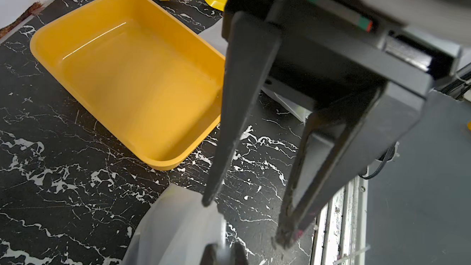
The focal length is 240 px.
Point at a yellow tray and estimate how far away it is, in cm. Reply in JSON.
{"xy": [129, 61], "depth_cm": 50.9}
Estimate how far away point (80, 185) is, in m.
0.388
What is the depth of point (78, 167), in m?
0.401
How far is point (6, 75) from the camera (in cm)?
45.3
